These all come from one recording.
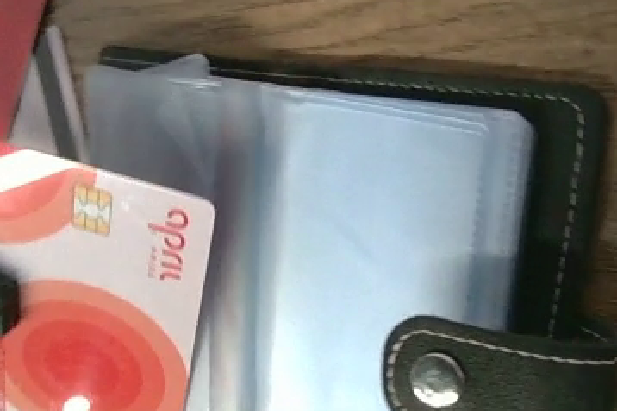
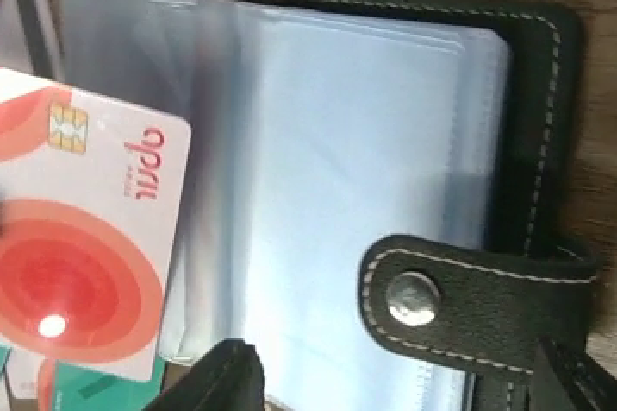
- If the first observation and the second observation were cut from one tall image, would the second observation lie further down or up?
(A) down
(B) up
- (A)
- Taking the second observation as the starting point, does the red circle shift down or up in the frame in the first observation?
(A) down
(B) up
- (A)
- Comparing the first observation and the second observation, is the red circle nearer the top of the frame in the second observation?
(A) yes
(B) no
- (A)
